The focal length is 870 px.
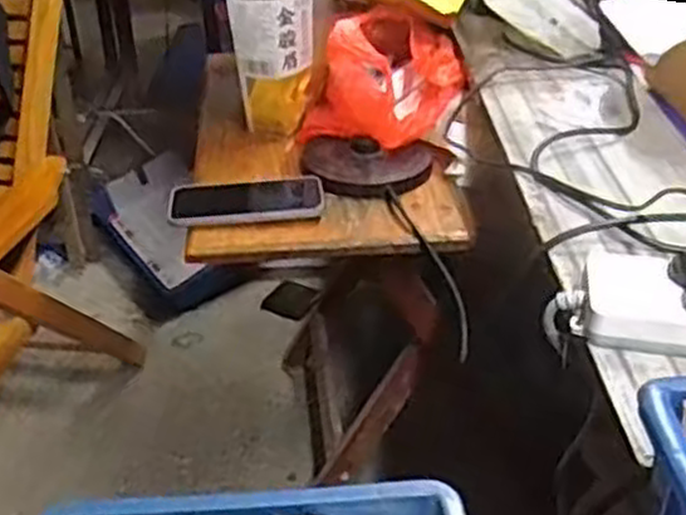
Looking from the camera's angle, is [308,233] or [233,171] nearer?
[308,233]

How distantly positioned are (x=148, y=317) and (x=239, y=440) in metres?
0.367

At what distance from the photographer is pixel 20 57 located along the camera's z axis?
112.3 centimetres

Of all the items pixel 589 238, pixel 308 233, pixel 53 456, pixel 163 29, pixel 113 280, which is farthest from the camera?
pixel 163 29

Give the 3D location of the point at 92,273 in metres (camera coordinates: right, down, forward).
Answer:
(-0.492, 0.031, 1.671)

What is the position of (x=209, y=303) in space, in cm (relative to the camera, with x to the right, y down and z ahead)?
(-25.3, 8.7, 162.3)

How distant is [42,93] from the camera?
1125 mm

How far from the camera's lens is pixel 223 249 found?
0.859 meters

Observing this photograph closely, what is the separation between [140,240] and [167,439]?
53.8 centimetres

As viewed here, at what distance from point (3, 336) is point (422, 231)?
588mm

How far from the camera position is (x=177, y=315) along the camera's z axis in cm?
159.9

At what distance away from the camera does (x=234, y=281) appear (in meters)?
1.639

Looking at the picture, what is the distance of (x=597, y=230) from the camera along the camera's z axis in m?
0.664

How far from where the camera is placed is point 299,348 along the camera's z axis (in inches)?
57.99

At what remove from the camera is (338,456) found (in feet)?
3.869

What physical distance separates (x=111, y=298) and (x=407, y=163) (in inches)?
34.64

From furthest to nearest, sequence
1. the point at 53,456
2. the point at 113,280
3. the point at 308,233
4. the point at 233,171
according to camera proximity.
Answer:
the point at 113,280 → the point at 53,456 → the point at 233,171 → the point at 308,233

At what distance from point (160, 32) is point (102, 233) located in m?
0.556

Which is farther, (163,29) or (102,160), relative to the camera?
(163,29)

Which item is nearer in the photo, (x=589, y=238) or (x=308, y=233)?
(x=589, y=238)

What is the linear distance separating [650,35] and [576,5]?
0.553 feet

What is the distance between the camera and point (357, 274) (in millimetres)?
1397

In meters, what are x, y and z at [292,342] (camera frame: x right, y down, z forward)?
(-0.089, 0.148, 1.506)
